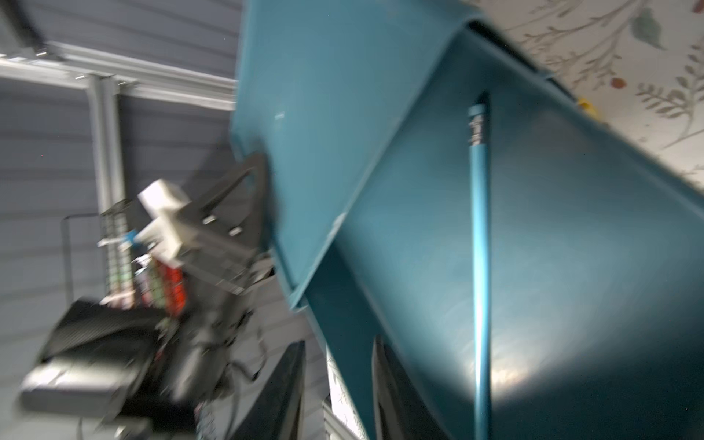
[request] Which lies at the greater depth: the surface at <162, 415> or the surface at <343, 63>?
[reply] The surface at <162, 415>
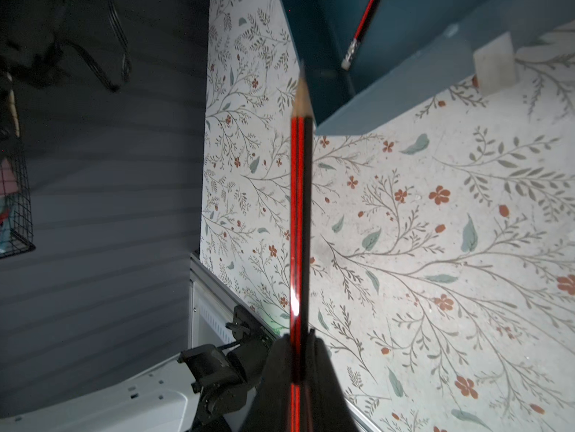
[request] Which lies at the greater depth: the surface at <412, 173> or the surface at <293, 417>?
[reply] The surface at <412, 173>
